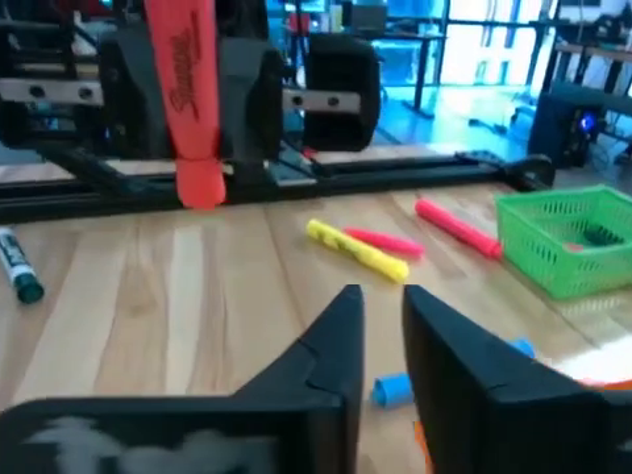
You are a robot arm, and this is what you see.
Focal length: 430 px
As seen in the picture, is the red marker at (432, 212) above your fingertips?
yes
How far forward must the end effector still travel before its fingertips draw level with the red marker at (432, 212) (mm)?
374
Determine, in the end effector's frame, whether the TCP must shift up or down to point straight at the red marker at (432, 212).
down
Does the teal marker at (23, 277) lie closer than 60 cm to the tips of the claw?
yes
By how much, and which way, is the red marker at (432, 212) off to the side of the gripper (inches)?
right: 3.3
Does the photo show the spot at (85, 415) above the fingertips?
no
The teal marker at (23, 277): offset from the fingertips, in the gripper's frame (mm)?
left: 274, down: 97, forward: 210
